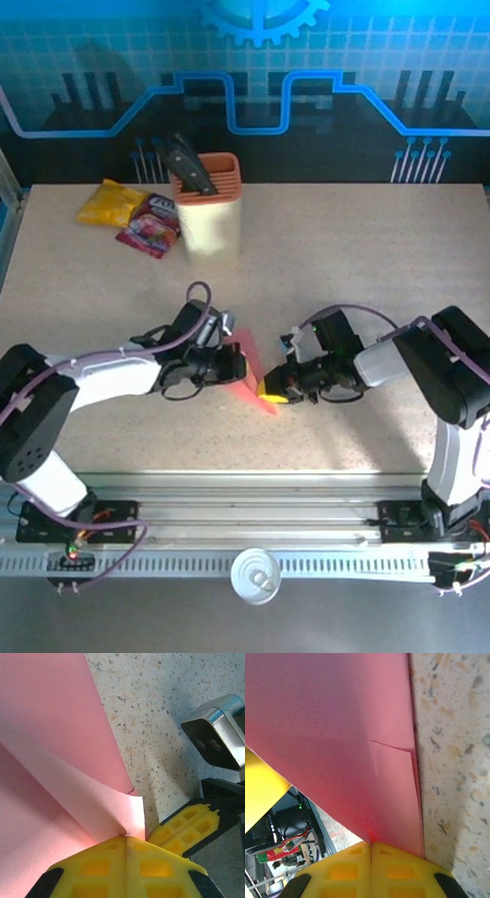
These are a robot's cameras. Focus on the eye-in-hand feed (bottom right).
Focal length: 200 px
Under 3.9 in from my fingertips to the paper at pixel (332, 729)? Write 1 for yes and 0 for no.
1
